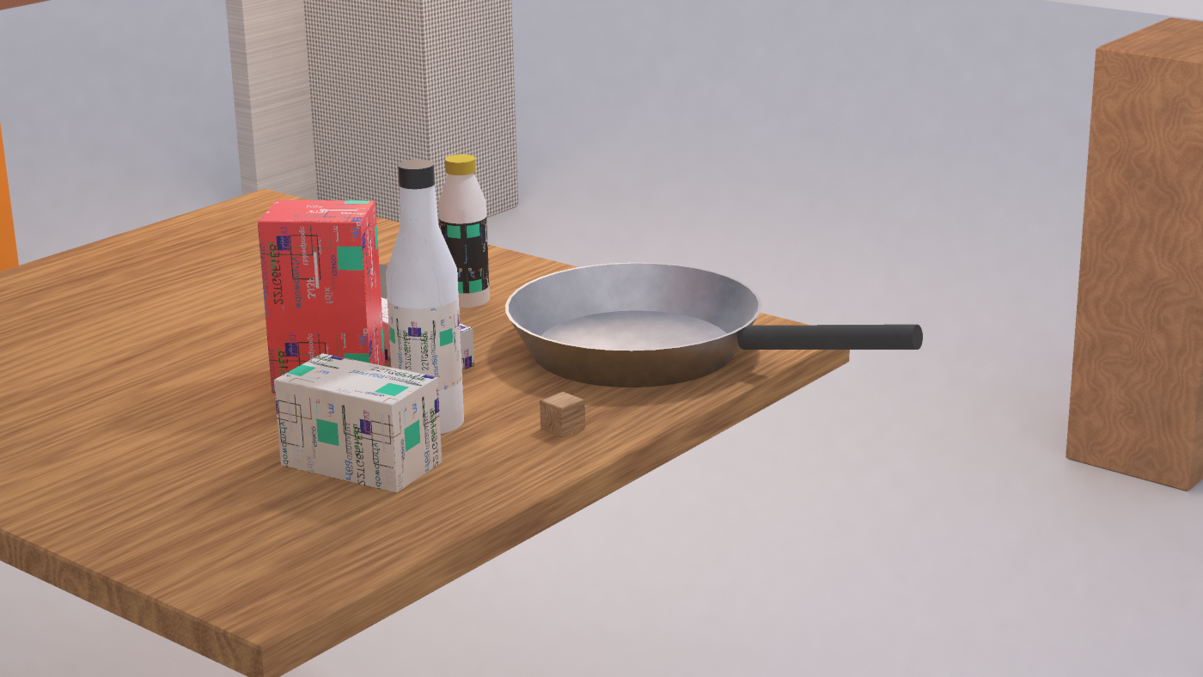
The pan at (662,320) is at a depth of 1.92 meters.
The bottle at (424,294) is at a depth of 1.64 meters.
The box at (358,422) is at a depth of 1.57 meters.
